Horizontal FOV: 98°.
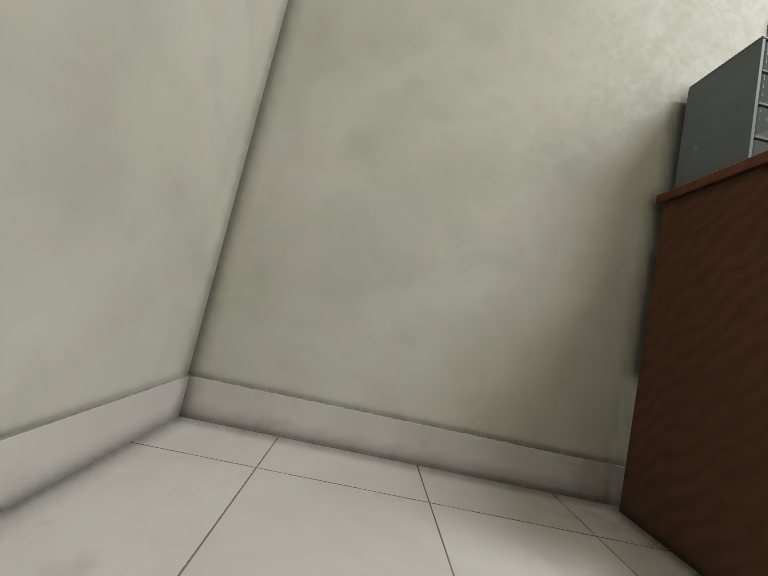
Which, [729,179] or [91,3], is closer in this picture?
[91,3]

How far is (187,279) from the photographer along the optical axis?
2.169 ft

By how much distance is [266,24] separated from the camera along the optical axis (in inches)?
29.48

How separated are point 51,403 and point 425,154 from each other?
81.0 centimetres

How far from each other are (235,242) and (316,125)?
344mm

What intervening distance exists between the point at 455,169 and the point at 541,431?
659 mm

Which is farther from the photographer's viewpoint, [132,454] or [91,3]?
[132,454]

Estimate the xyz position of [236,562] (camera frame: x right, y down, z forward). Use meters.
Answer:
(-0.168, 0.313, 0.378)

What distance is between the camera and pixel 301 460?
0.652 metres

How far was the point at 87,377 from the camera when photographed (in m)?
0.466

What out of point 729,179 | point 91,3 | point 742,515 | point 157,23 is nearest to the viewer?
point 91,3

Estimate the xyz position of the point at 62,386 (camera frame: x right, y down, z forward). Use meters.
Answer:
(-0.416, 0.127, 0.429)

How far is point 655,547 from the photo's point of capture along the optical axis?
24.34 inches

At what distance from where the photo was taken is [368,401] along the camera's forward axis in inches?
30.01

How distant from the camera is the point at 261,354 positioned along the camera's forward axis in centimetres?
75.8

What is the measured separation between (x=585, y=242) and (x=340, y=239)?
60.3 centimetres

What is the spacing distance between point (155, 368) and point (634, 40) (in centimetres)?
137.3

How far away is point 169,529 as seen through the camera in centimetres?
40.5

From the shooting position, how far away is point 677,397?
667mm

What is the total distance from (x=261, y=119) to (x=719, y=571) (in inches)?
48.58

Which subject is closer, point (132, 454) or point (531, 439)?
point (132, 454)

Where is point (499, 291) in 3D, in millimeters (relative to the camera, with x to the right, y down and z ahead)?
(278, 8, 799)

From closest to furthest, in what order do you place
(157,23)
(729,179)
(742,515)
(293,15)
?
(157,23) → (742,515) → (729,179) → (293,15)
